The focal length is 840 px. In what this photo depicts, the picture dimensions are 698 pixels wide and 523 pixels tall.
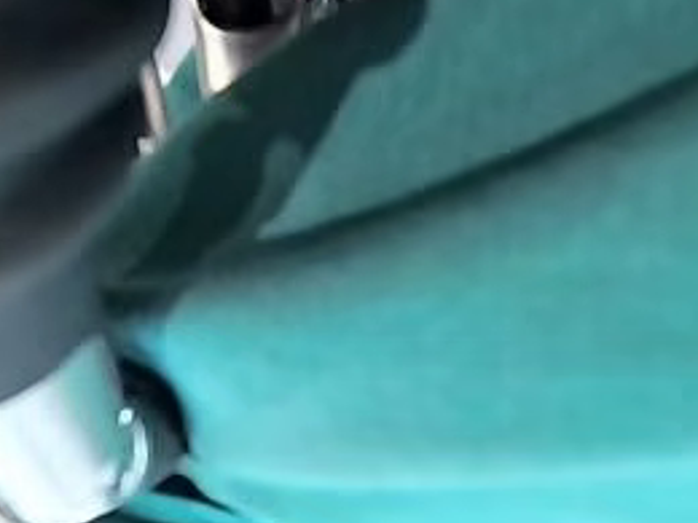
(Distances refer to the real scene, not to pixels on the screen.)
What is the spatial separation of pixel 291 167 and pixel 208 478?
0.132ft

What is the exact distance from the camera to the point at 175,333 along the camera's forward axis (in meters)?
0.089

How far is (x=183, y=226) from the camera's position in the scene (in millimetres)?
92

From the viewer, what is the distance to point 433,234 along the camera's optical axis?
0.078 meters

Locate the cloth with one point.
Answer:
(688, 253)

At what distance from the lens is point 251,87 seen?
87mm

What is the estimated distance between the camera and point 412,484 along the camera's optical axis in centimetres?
9.0

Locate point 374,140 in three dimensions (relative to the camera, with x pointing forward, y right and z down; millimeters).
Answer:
(84, 2, -12)

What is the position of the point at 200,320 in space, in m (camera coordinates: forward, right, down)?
(0.087, -0.016, 0.006)

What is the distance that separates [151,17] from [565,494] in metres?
0.059

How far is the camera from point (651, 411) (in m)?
0.077

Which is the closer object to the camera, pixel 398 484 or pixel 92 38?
pixel 92 38

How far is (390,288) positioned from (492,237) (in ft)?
0.035

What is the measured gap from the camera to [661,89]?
0.247 ft

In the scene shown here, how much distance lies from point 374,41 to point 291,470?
0.047 metres

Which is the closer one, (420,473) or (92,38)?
(92,38)

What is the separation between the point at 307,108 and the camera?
0.085 m
